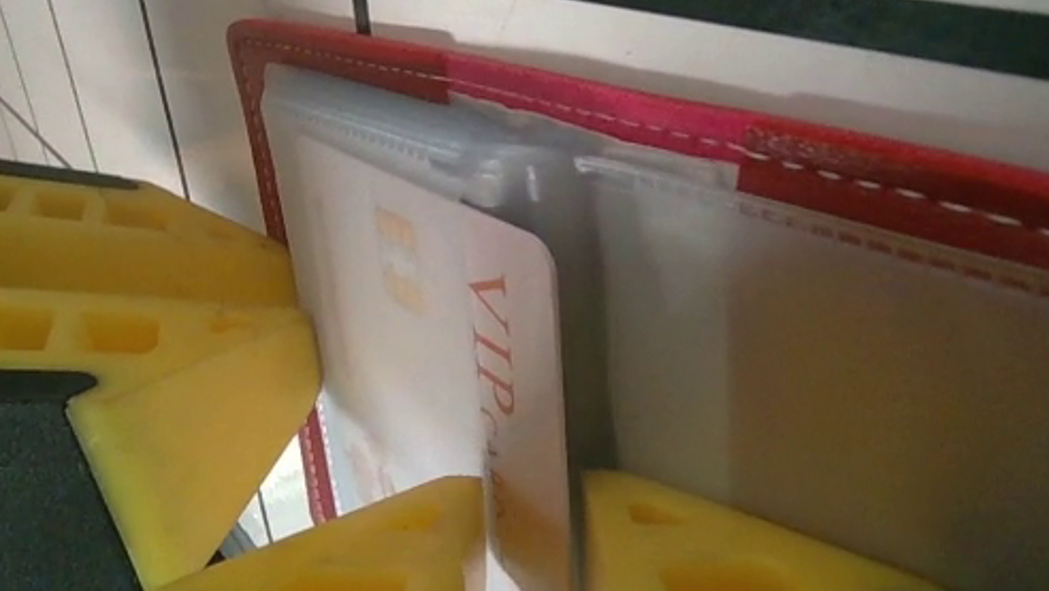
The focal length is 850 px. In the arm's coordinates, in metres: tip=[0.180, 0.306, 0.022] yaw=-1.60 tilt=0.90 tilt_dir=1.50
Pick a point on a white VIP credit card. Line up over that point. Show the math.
White VIP credit card: at (519, 325)
Spot straight below the gripper: (531, 516)
Offset right in the image ≈ 0.002 m
Offset up in the image ≈ 0.027 m
Image right, in the arm's axes = (cos(yaw), sin(yaw)) = (cos(-1.60), sin(-1.60)) = (-0.029, -1.000)
Image up, in the arm's axes = (-sin(yaw), cos(yaw)) = (1.000, -0.029)
Move = offset right * image right + offset up * image up = 0.002 * (-0.029, -1.000) + 0.027 * (1.000, -0.029) = (0.027, -0.003) m
Target = tip + move = (0.180, 0.306) + (0.027, -0.003) = (0.207, 0.303) m
Distance to move = sqrt(0.027^2 + (-0.003)^2) = 0.027 m
Lined up to begin with (within 0.02 m)? 0.027 >= 0.02, so no
